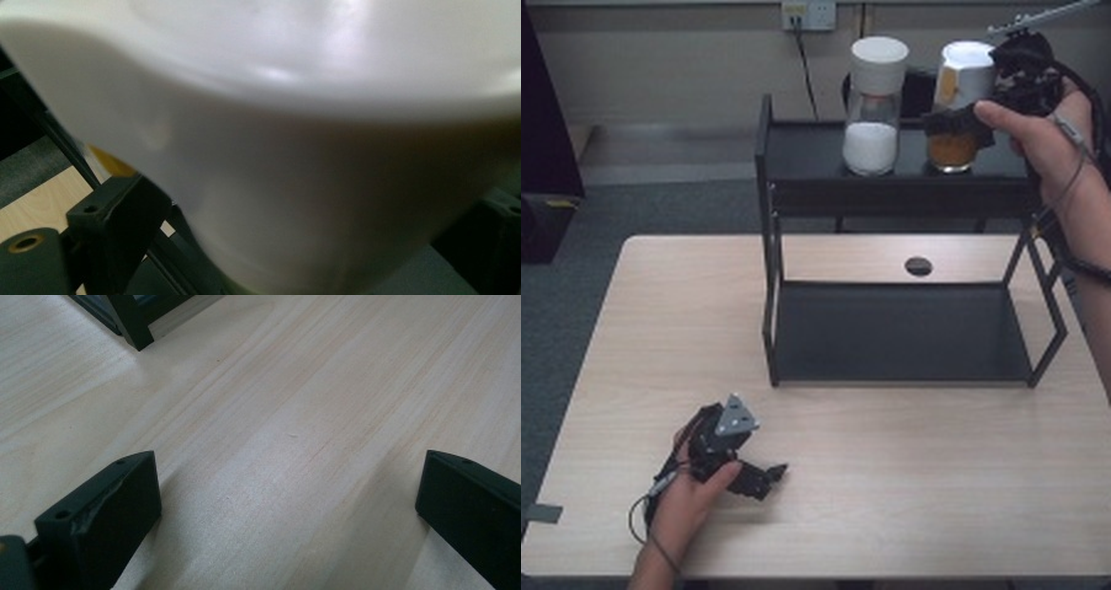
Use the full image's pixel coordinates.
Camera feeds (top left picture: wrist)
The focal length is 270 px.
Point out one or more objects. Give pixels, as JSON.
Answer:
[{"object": "white jar lid", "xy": [308, 153]}]

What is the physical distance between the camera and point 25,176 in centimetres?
140.0

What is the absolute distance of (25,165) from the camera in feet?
4.705
